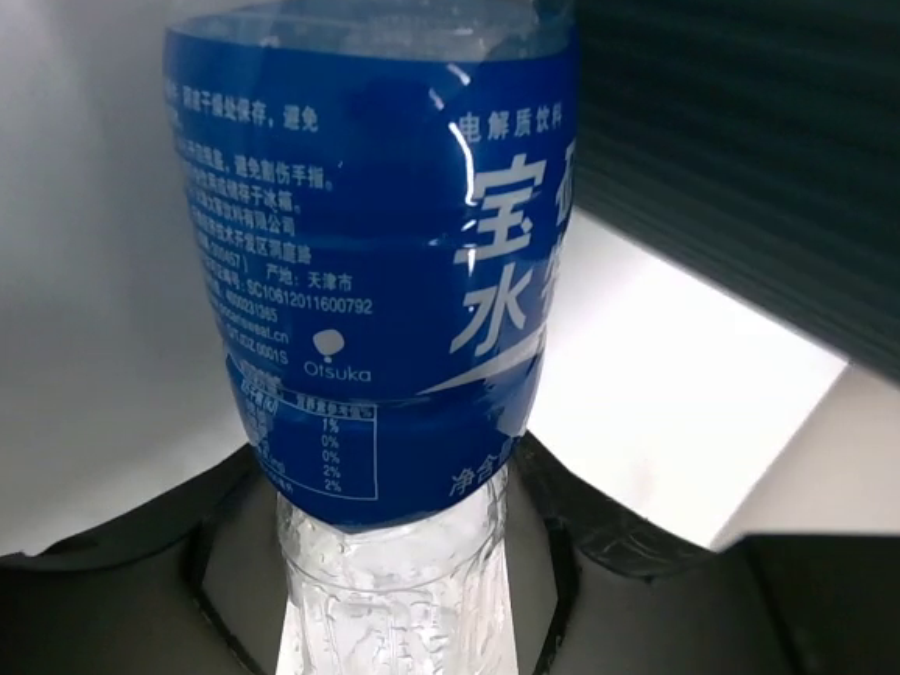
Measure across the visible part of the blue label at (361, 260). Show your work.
Real span ≈ 5.0 cm
Edge pixels: (203, 260), (556, 260)
Apparent span = 556 − 203 = 353 px
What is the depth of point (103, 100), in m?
0.10
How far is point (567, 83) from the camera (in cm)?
8.2
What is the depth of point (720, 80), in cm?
9.2
